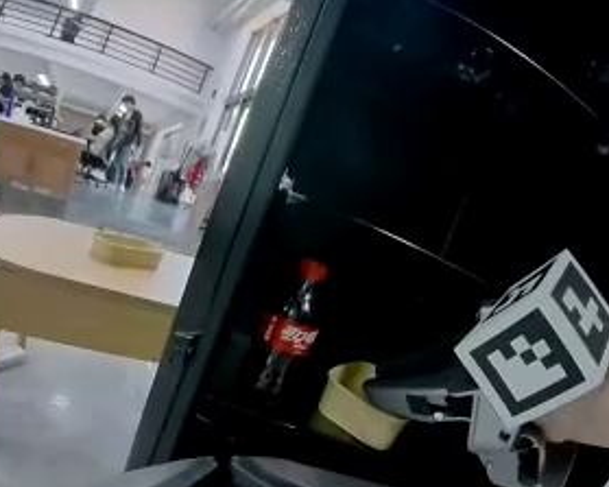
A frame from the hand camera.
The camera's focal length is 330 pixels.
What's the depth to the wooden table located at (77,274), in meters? Approx. 0.47 meters.
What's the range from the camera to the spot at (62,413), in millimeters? Approx. 615 millimeters.
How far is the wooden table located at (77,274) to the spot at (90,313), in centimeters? Approx. 7 centimeters.
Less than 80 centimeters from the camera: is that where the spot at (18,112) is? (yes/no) No.
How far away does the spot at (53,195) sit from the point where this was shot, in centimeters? Approx. 173 centimeters.
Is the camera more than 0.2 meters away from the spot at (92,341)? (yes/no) Yes.
